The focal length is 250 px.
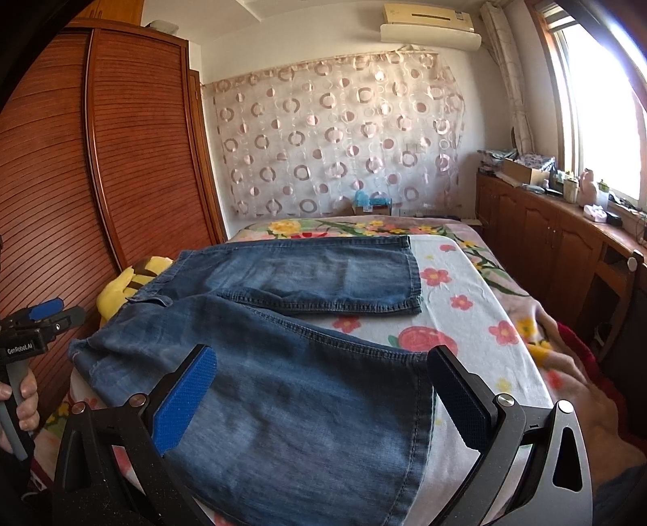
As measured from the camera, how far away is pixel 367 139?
179.8 cm

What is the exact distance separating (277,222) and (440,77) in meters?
1.722

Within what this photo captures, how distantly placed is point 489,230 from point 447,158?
66.4 cm

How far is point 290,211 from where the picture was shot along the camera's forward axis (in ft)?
7.068

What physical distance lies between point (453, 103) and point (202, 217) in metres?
2.011

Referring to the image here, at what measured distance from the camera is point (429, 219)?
1276 mm

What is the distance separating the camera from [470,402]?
0.224 feet

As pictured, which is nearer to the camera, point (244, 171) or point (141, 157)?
point (141, 157)

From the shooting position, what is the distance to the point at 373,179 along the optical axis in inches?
75.40

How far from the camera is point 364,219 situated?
1.347m

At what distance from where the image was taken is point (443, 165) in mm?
1718

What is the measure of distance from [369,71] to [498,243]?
1684 mm

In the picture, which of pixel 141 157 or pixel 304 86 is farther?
pixel 304 86

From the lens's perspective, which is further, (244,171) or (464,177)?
(244,171)

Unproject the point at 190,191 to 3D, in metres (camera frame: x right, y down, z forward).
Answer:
(-0.758, -0.419, 1.261)

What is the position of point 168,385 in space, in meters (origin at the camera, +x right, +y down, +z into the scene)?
(-0.058, 0.045, 0.072)

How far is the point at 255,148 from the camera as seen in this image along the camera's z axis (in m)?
1.993
